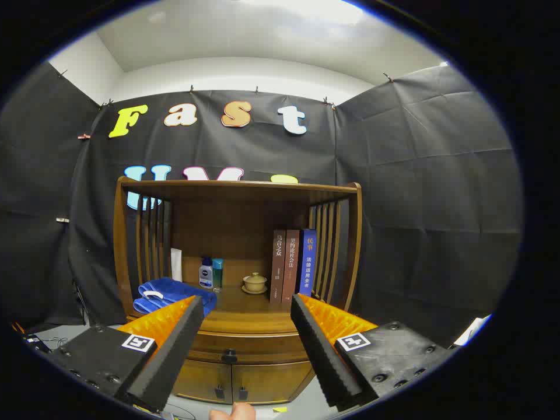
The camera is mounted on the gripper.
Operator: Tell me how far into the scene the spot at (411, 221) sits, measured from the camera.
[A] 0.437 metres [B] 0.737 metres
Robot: [B] 0.737 metres
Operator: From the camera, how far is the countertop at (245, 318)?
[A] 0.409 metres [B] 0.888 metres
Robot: [A] 0.409 metres
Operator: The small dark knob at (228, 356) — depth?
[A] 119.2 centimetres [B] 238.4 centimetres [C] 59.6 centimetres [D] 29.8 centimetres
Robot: [D] 29.8 centimetres
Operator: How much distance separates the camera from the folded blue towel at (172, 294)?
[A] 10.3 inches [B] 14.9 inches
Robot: [B] 14.9 inches
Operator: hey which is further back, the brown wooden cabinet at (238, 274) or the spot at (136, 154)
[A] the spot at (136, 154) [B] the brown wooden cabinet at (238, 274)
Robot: [A] the spot at (136, 154)
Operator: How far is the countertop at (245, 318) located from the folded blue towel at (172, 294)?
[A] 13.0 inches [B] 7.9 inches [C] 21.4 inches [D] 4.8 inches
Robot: [B] 7.9 inches
